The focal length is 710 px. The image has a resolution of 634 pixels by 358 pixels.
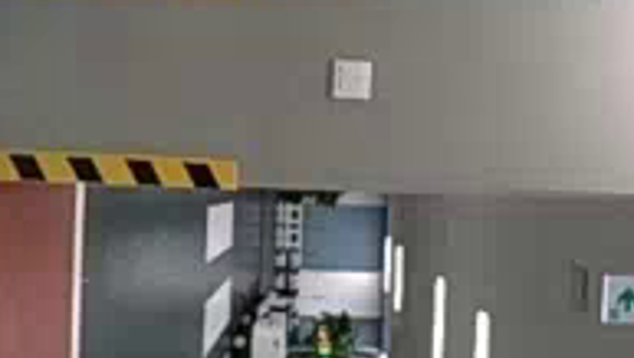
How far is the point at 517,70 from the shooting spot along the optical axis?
2317 mm

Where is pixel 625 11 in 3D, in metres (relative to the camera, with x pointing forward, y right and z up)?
(2.321, 1.030, 0.559)

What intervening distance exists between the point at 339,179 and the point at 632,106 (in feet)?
3.274

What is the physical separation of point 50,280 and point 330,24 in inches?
64.39

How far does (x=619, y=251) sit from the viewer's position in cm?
374.5

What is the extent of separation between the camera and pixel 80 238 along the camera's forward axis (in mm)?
3347

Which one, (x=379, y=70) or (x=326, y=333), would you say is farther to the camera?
(x=326, y=333)

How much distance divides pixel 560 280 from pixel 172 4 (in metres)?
3.393

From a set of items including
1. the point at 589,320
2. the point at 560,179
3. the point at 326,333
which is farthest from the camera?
the point at 326,333

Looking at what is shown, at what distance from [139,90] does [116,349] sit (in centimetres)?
210.0

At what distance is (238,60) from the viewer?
233.3 centimetres

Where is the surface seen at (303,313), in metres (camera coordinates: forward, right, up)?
(11.259, -0.190, -2.137)

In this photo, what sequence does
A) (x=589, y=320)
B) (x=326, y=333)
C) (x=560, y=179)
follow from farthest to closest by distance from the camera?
(x=326, y=333) > (x=589, y=320) > (x=560, y=179)

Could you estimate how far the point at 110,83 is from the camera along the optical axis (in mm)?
2335

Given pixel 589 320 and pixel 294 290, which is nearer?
pixel 589 320

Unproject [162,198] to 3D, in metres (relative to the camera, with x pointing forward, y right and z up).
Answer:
(5.029, -1.069, -0.139)

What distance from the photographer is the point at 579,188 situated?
2296 millimetres

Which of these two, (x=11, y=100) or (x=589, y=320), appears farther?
(x=589, y=320)

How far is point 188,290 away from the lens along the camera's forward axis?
603.3cm

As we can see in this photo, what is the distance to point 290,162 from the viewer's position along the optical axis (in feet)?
7.611

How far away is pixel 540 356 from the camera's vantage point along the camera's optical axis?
4989mm

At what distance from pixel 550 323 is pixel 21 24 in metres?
3.852

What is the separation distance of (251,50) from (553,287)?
10.756 feet
